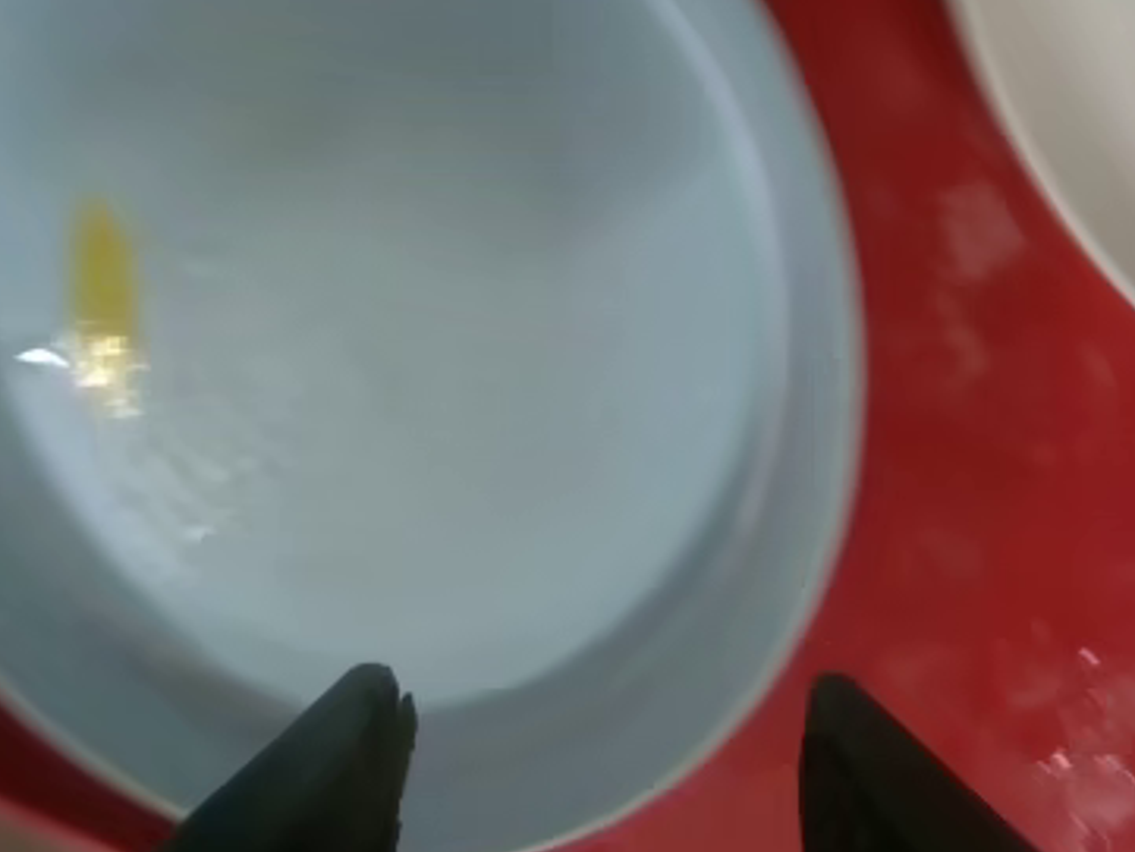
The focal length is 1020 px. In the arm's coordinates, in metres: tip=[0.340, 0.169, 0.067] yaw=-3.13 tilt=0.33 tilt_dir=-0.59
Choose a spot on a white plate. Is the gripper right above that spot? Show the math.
White plate: at (334, 33)
Where the gripper would land: (720, 462)
Gap right in the picture ≈ -0.063 m
Gap up in the picture ≈ 0.066 m
Picture right, in the arm's axes = (cos(yaw), sin(yaw)) = (cos(-3.13), sin(-3.13)) = (-1.000, -0.012)
Picture up, in the arm's axes = (-sin(yaw), cos(yaw)) = (0.012, -1.000)
Move = gap right * picture right + gap up * picture up = -0.063 * (-1.000, -0.012) + 0.066 * (0.012, -1.000) = (0.064, -0.065) m
Goal = tip + move = (0.340, 0.169) + (0.064, -0.065) = (0.404, 0.104) m
Length of the move = sqrt(0.064^2 + (-0.065)^2) = 0.091 m
Lined up (within 0.02 m)? 0.091 >= 0.02, so no
